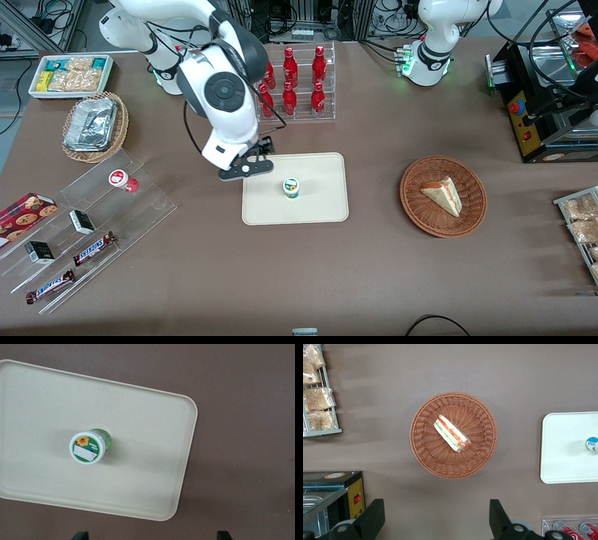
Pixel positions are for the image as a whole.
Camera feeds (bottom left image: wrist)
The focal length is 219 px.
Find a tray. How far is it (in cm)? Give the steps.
Position in the image: (148, 462)
Edges: (70, 507), (96, 378)
Size in pixels = √((96 - 70)² + (507 - 378)²) = 132 px
Physical size ≈ 27.3 cm
Depth = focal length · physical size / size in pixels = 219 · 27.3 / 132 = 45.3 cm
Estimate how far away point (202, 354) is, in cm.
41.2
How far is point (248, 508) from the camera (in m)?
0.492
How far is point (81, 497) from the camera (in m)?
0.459
